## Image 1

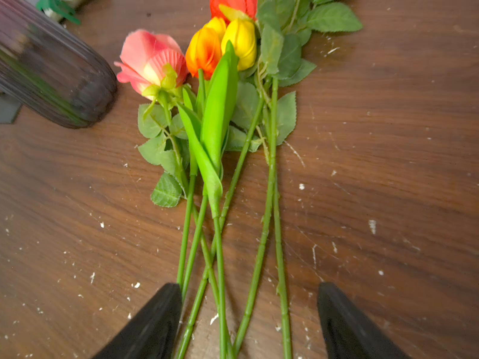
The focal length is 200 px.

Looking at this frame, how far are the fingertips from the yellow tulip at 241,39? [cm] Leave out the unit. 19.9
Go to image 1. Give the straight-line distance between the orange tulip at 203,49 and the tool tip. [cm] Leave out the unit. 18.9
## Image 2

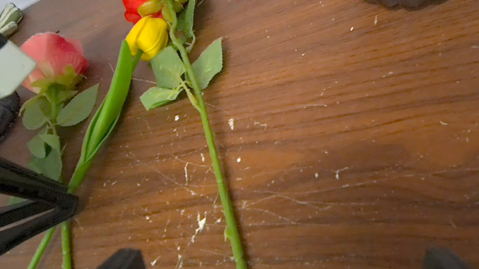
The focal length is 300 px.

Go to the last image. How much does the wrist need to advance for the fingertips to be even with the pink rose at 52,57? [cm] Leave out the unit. 25.4
